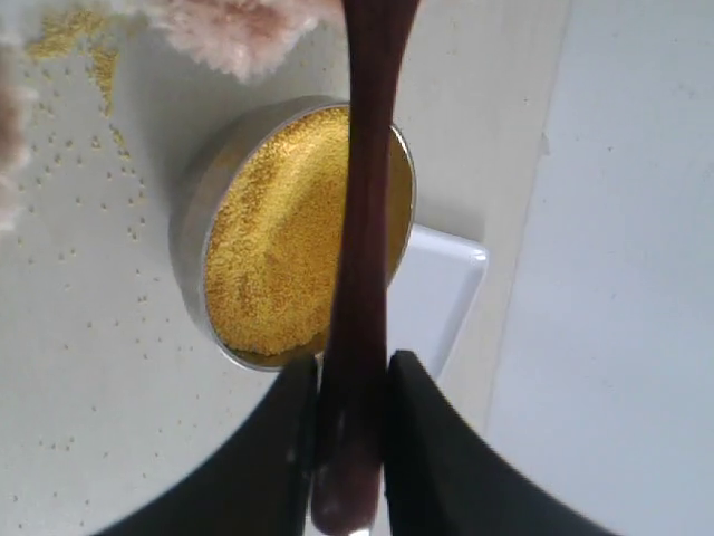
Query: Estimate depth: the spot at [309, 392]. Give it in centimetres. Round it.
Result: 10
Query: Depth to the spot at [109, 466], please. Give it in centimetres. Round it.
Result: 31
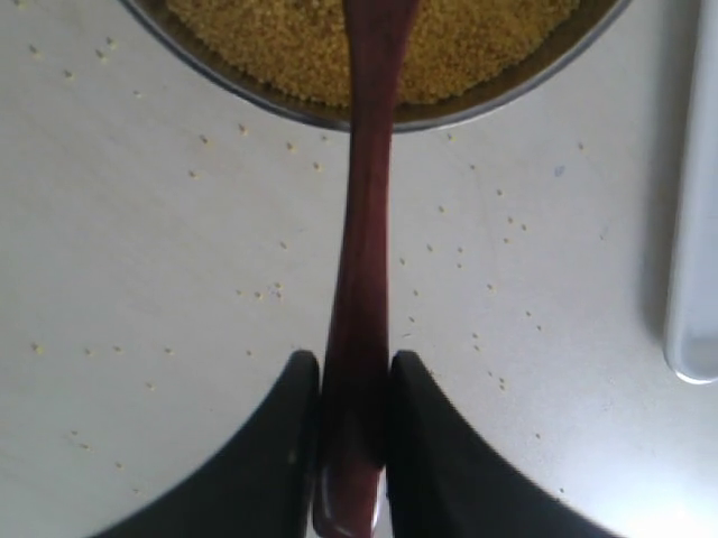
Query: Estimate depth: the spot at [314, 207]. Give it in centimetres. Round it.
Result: 21
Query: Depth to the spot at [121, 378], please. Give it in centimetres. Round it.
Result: 23
